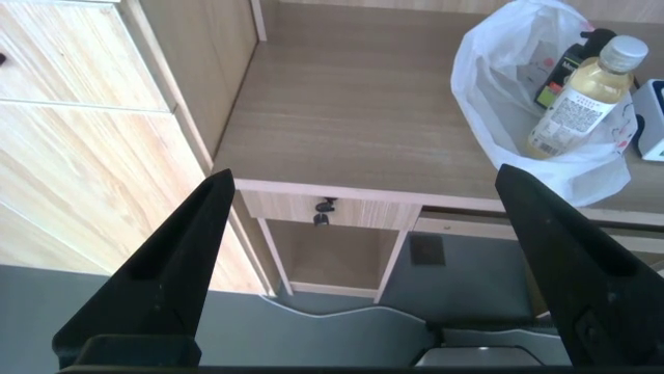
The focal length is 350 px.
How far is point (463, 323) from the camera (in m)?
1.05
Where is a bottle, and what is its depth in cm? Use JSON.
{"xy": [596, 88], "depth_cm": 40.5}
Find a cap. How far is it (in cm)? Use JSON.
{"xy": [624, 53], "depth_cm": 37.5}
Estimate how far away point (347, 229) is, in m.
1.10
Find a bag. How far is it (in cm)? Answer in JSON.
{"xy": [513, 48], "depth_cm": 59.3}
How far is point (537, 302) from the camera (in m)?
1.06
